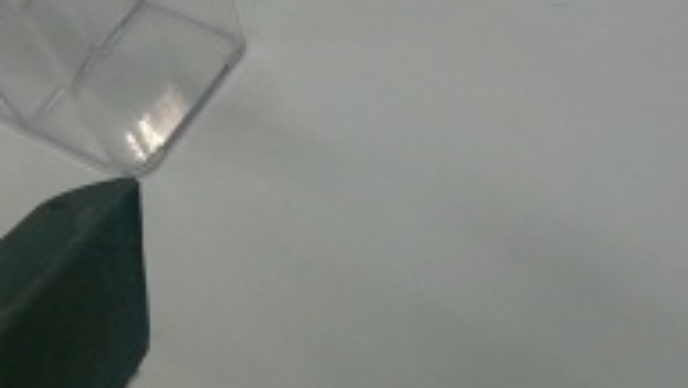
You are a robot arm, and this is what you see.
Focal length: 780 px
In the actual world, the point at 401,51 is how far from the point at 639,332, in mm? 108 mm
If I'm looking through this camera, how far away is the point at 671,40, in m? 0.232 m
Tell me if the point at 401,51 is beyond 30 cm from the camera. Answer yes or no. no
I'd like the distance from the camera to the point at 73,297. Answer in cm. 7.7 cm
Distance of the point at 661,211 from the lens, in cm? 20.4 cm
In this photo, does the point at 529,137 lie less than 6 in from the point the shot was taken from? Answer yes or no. no
